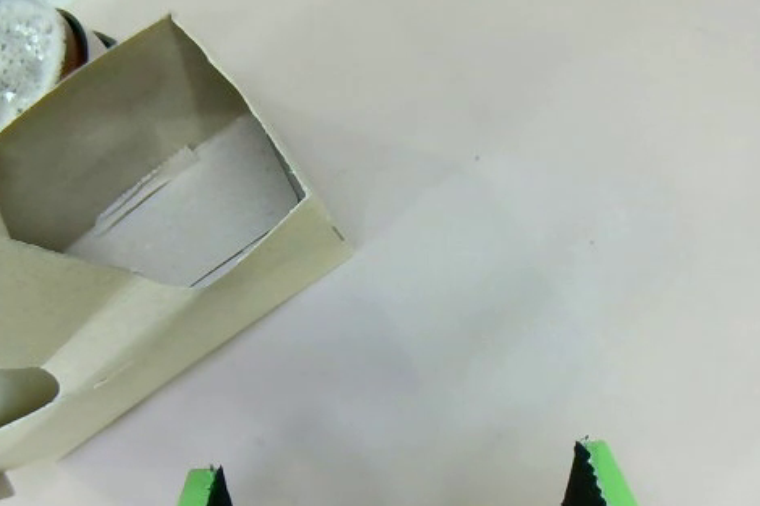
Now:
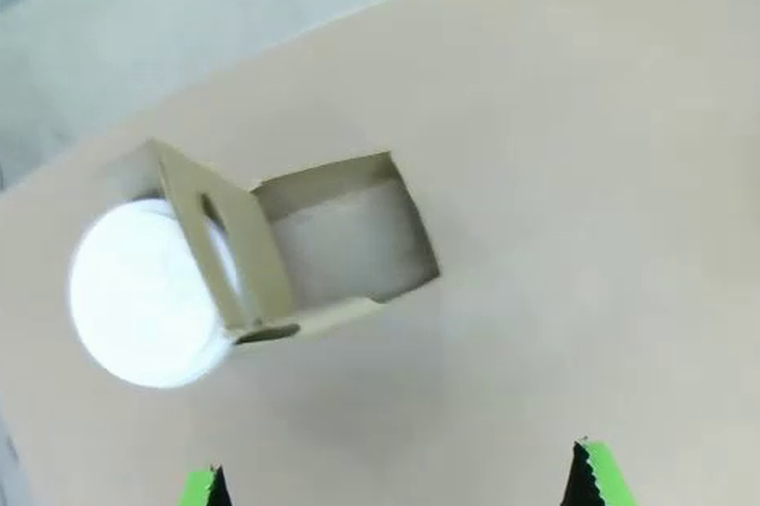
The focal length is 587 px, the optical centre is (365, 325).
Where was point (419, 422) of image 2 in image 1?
[377, 498]
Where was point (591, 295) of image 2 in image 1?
[610, 206]
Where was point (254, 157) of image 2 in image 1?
hidden
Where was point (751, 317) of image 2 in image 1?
out of view
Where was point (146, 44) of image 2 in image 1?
hidden
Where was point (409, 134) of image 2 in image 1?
[255, 48]
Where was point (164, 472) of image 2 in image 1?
out of view
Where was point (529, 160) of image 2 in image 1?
[447, 30]
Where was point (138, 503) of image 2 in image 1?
out of view
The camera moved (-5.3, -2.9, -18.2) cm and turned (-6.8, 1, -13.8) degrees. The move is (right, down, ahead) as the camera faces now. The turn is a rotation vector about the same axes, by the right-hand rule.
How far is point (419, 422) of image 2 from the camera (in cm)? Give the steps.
Same point in image 1: (377, 498)
Lens distortion: small
Corrected for the turn = (377, 498) rotated by (6.8, -1, 13.8) degrees = (334, 422)
Shift in x = 334 - 419 = -85 px
Pixels from centre = 334 - 365 = -31 px
Depth = (focal length * move right - pixels from centre * move ahead) / shift = (587 * (-5.3) - (-31) * (-18.2)) / (-85) = (-3111.1 - 564.2) / (-85) = -3675.3 / (-85) = 43.2 cm
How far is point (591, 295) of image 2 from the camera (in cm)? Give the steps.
Same point in image 1: (610, 206)
Lens distortion: too large to triangulate
Depth ~ 40.9 cm
